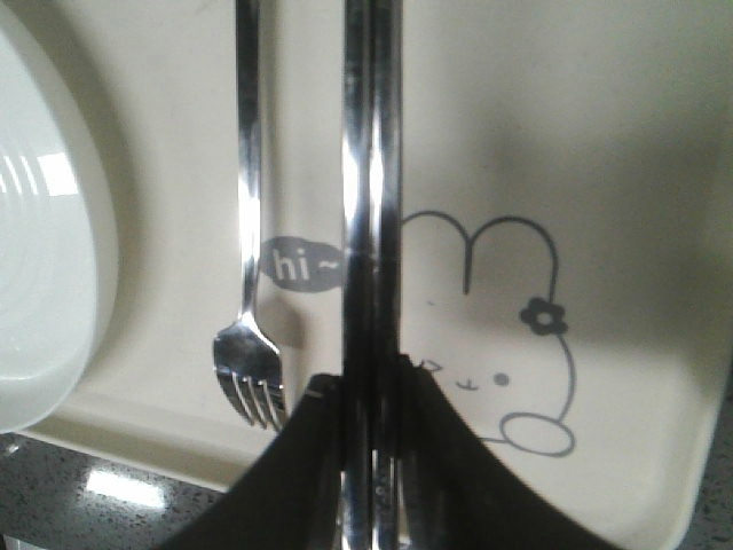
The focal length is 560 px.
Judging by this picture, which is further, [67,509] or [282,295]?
[67,509]

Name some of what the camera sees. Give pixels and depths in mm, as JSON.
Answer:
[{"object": "fork", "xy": [249, 229], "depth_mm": 171}, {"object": "chopsticks", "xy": [372, 172], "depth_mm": 111}]

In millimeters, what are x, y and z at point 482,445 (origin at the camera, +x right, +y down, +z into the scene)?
(18, 27, 85)

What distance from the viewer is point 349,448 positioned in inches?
4.70

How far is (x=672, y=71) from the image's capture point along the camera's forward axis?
12.6 cm

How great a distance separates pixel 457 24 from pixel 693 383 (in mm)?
105

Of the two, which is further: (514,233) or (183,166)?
(183,166)

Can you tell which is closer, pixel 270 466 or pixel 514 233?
pixel 270 466

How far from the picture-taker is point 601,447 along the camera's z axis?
6.30 inches

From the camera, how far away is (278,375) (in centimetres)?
17.4

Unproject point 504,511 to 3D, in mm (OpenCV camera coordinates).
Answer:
(17, 30, 67)

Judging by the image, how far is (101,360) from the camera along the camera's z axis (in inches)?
8.49

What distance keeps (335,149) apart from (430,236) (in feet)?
0.118

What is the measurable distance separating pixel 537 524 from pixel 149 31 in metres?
0.158

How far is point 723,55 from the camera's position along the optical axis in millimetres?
121

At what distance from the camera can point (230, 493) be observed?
7.4 centimetres

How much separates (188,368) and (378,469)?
0.335 ft

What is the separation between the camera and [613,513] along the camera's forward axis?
165mm
